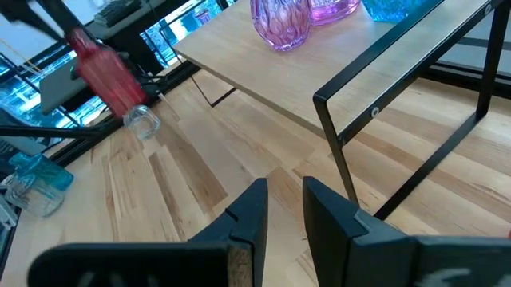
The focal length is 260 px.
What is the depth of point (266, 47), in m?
0.304
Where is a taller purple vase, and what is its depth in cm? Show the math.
Location: (281, 19)
Edges: (254, 25), (309, 25)
Span in pixels = 309 − 254 = 55 px
Real span ≈ 5.6 cm
Distance from the camera = focal length × real span / span in pixels = 260 × 5.6 / 55 = 26.5 cm
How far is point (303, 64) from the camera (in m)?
0.244
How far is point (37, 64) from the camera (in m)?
2.600
